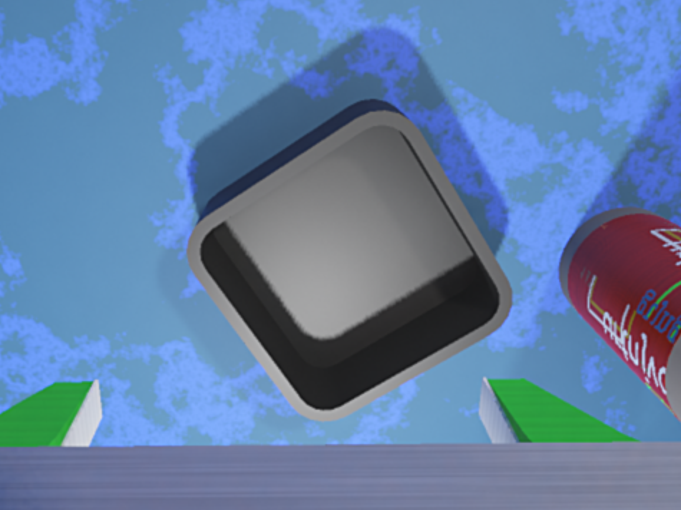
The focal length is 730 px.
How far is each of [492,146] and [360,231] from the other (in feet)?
0.266

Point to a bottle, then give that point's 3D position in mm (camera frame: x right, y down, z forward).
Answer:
(673, 318), at (130, 25, 294)

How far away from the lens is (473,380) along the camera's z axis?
429mm

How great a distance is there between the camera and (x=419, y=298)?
409 mm

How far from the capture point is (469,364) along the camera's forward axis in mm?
426

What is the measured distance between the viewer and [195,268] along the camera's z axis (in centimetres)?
34.6

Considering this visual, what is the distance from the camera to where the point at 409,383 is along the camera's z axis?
0.428 m

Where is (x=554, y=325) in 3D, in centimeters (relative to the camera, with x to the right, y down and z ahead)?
(12.1, 4.1, 42.1)

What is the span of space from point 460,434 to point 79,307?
9.29 inches

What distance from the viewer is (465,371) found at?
16.83 inches

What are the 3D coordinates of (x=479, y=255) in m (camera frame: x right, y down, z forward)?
(0.066, 0.001, 0.351)

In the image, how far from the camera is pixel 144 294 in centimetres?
40.4

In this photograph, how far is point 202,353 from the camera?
1.366 feet

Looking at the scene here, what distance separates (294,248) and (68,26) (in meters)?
0.160

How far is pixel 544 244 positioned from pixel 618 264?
0.061 m

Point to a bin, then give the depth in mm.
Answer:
(349, 262), 401 mm
